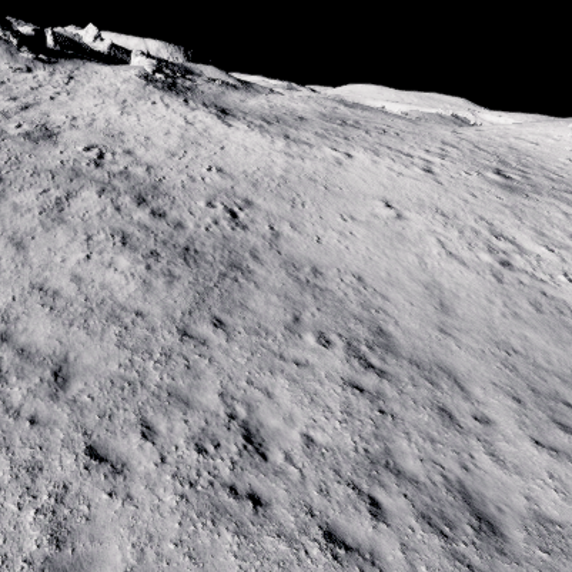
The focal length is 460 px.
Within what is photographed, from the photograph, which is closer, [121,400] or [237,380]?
[121,400]

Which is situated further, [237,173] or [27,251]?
[237,173]

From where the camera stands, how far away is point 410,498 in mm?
7926

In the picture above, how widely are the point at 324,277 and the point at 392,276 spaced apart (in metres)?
2.70

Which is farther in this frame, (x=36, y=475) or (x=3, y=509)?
(x=36, y=475)

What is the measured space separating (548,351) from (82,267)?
13.6 m

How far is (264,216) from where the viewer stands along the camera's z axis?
18587 mm

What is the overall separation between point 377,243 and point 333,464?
38.8 ft

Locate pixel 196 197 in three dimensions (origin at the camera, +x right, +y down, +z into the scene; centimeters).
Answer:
(-373, -351, 1875)

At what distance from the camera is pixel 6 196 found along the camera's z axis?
1526 cm

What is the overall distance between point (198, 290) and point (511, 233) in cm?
1612

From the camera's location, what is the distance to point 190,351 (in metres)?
10.2

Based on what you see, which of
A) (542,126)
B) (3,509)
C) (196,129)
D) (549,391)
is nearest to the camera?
(3,509)

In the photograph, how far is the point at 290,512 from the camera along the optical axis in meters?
6.96

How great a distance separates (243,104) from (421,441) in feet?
125

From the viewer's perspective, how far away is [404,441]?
9233 millimetres

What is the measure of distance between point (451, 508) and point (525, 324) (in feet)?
29.9

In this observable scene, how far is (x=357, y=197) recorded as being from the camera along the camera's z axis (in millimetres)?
23040

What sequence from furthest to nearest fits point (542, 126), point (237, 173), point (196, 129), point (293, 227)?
point (542, 126) → point (196, 129) → point (237, 173) → point (293, 227)

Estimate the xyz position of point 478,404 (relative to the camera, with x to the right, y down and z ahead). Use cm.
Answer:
(436, 279, 1101)

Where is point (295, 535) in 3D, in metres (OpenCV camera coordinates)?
(0.15, 3.80, 6.61)

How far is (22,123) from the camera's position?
2292cm

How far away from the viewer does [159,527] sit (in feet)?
20.2
